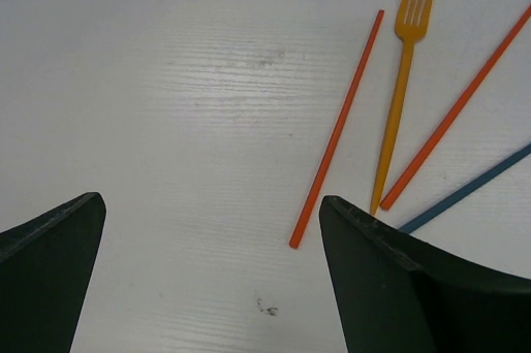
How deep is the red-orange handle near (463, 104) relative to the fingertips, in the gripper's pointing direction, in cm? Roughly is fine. 13 cm
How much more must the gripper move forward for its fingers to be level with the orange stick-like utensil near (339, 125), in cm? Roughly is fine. 12 cm
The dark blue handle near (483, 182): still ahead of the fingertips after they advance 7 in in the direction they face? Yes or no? no
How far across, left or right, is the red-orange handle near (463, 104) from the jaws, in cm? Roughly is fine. right 17 cm
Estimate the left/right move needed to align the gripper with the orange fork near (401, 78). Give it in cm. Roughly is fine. right 13 cm
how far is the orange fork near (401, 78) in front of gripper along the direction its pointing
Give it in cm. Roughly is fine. 15 cm
